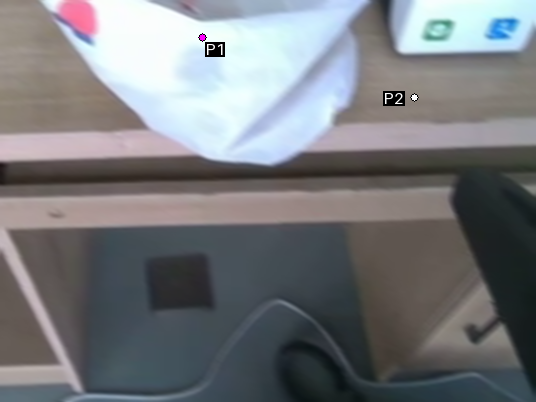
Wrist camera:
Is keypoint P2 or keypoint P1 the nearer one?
Keypoint P1
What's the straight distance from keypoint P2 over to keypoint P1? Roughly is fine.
~18cm
